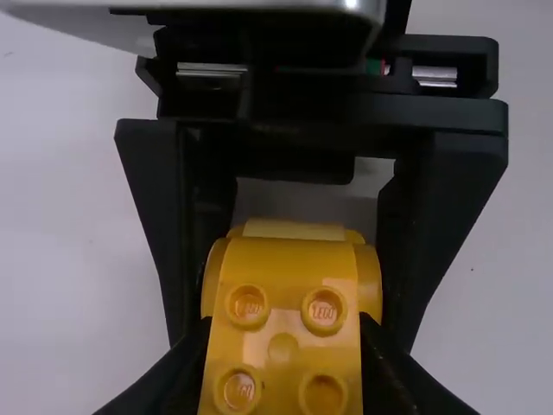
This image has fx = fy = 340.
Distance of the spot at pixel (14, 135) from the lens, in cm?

17.9cm

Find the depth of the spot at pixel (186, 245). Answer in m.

0.098m

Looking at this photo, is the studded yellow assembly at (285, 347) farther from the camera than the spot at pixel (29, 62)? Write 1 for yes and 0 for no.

0

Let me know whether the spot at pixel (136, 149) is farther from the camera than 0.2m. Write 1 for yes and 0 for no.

0

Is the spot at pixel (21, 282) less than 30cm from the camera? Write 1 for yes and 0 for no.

1

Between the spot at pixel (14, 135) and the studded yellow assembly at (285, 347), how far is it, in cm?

19.1cm

